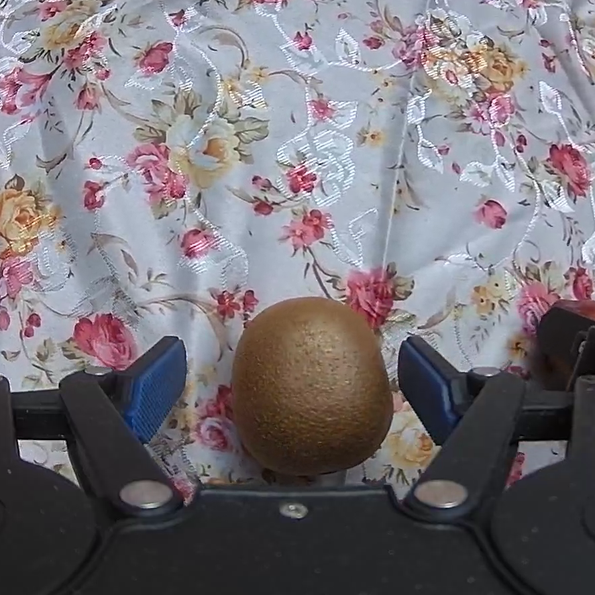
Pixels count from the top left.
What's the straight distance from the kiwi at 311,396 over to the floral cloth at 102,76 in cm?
14.9 centimetres.
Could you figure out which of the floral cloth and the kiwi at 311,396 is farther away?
The floral cloth.
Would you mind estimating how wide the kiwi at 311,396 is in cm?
4.3 centimetres.
